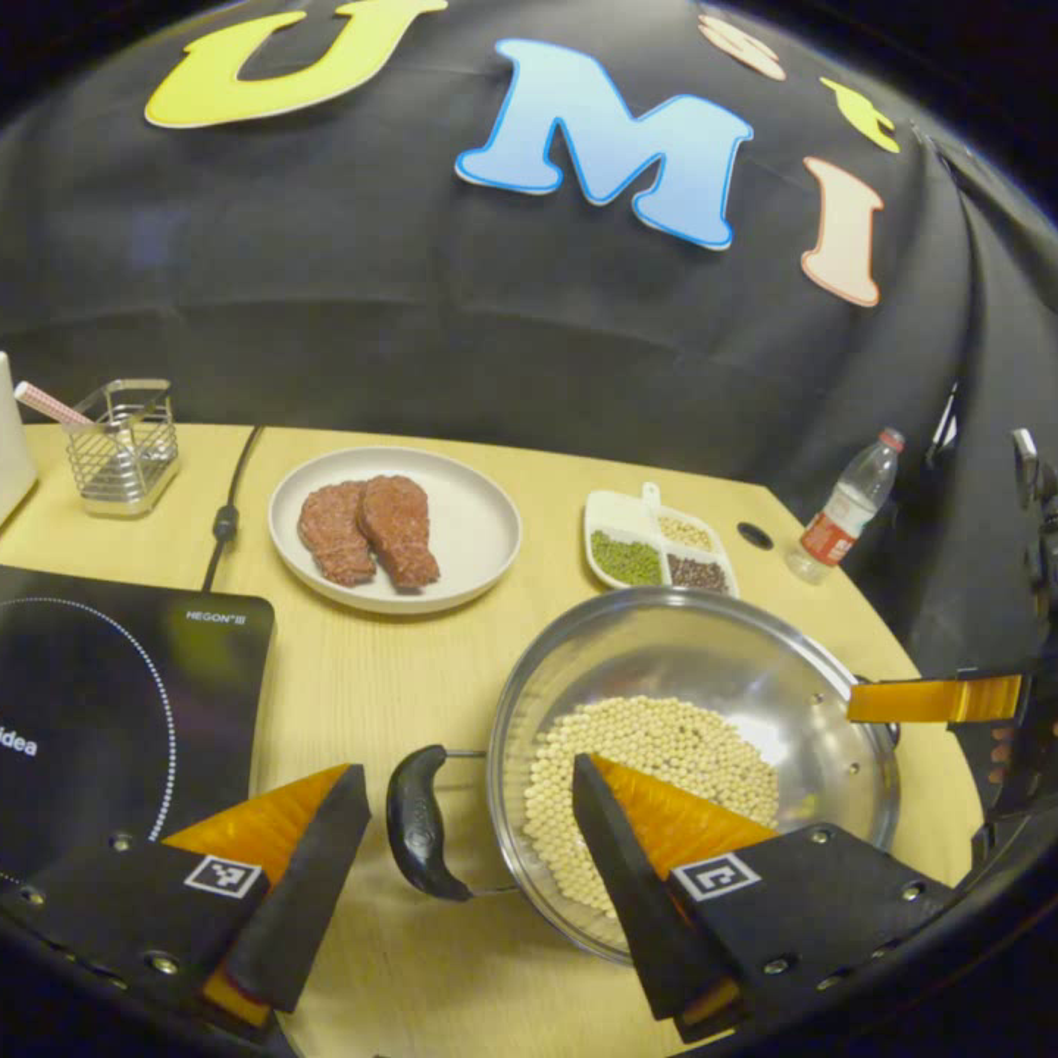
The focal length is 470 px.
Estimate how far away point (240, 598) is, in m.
0.253
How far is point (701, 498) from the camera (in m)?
0.594
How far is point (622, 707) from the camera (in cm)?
28.2
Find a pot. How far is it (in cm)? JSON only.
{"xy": [685, 644], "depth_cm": 29.4}
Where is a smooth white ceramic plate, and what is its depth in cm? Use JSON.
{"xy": [476, 531], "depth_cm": 41.6}
